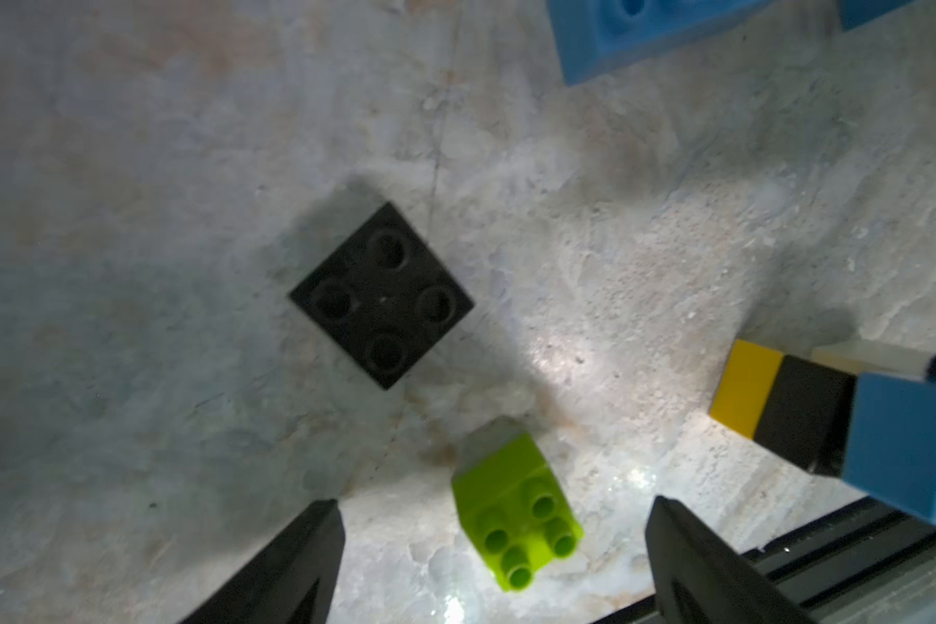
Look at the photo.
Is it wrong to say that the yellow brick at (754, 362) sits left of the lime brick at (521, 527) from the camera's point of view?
yes

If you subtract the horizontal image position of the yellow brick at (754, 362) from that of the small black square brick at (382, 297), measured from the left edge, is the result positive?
no

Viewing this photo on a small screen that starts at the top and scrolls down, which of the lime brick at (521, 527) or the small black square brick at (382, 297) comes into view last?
the lime brick

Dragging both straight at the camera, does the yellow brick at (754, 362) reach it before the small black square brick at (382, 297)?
no

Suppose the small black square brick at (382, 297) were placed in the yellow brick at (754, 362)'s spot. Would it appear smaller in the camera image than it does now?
yes

